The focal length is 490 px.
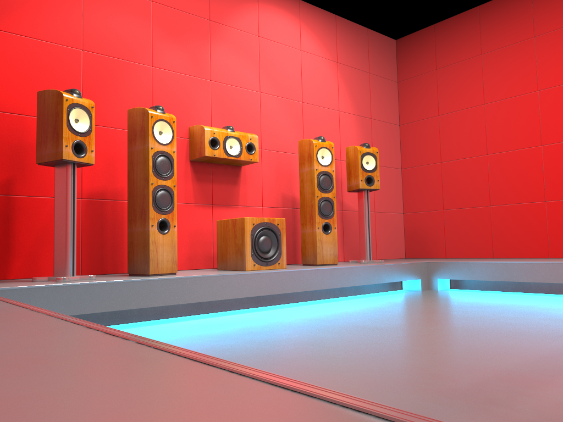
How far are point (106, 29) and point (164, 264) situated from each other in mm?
1713

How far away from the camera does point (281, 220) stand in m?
3.47

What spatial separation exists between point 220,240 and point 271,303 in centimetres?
57

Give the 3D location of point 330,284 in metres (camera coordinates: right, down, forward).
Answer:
(0.35, 0.53, 3.49)

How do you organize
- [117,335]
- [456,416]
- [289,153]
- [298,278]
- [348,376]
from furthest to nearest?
1. [289,153]
2. [298,278]
3. [348,376]
4. [456,416]
5. [117,335]

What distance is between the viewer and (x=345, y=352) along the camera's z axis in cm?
183

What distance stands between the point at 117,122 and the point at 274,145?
55.6 inches

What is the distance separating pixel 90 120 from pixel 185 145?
3.40 ft

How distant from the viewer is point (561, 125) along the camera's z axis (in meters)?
4.23

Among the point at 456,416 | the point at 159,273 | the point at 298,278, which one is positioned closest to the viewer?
the point at 456,416

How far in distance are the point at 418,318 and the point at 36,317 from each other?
2.02 meters

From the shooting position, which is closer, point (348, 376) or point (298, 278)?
point (348, 376)

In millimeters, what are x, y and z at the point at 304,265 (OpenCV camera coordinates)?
(191, 442, 3975)

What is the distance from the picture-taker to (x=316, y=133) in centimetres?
464

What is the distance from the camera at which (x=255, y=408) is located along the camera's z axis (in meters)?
0.44

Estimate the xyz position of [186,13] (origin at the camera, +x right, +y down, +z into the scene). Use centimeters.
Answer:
(-74, -154, 381)

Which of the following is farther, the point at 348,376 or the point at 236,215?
the point at 236,215

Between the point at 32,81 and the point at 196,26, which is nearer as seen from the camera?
the point at 32,81

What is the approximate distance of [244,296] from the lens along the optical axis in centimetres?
300

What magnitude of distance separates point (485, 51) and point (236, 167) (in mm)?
2758

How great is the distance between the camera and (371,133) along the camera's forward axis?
5.19 meters

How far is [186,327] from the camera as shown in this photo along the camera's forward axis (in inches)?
99.6

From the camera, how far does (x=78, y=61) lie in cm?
324
